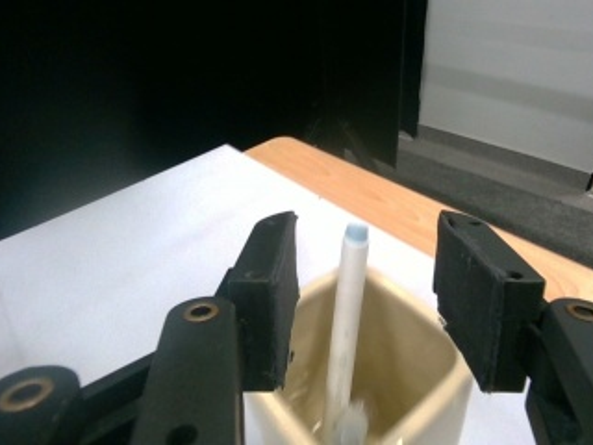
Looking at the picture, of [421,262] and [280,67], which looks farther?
[280,67]

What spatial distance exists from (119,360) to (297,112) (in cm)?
99.5

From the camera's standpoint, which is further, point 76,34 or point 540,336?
point 76,34

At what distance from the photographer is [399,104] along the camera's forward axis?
4.282 ft

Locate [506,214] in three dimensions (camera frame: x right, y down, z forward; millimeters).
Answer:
(741, -30, 1354)

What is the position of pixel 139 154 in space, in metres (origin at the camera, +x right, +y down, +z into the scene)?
(-0.312, -0.136, 0.838)

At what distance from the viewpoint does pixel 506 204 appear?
139.0 cm

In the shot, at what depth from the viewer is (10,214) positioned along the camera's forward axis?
2.291 feet

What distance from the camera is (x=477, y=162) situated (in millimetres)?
1631

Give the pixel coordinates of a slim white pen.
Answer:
(347, 314)

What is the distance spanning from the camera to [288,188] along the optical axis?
0.470 m

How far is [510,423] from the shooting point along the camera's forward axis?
0.229m

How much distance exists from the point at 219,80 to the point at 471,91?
1095 millimetres

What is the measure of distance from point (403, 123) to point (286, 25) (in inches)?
37.82

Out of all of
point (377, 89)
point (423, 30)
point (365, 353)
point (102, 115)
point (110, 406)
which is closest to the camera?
point (110, 406)

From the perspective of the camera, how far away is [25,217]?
71.5 cm

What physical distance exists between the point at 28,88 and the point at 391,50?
3.086ft

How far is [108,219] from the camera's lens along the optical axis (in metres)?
0.462
